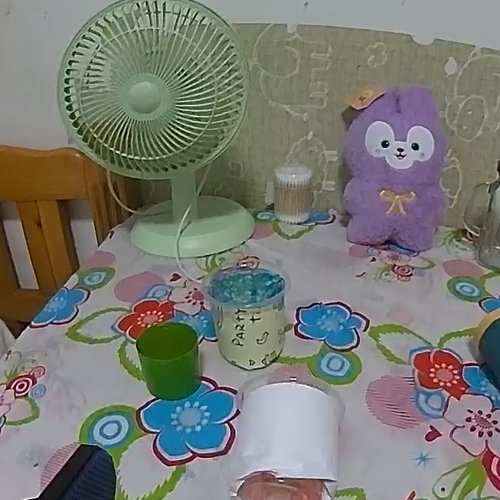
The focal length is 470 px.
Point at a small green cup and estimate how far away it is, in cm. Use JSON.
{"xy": [168, 348], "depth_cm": 39.2}
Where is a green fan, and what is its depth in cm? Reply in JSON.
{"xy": [155, 72], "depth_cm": 42.0}
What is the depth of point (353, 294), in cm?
53.3
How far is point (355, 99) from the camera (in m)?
0.597
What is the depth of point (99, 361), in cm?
41.8
